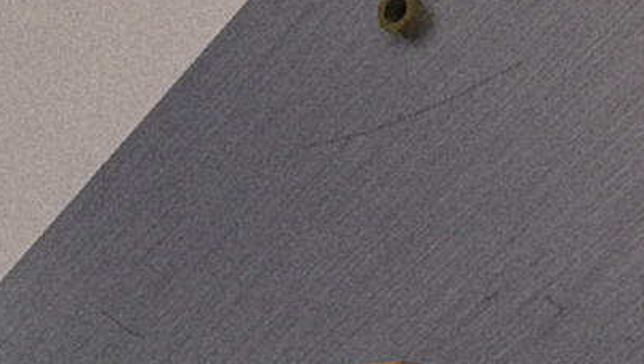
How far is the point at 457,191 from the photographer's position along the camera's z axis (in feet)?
0.761

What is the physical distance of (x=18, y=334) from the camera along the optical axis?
0.312 meters

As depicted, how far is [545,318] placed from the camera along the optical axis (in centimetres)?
21.1

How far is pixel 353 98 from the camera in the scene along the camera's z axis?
257mm

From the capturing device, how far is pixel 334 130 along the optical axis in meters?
0.258

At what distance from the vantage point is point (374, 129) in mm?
251

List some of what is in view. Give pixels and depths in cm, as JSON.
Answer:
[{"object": "nut", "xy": [394, 7], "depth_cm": 25.4}]

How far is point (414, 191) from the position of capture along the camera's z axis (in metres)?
0.239
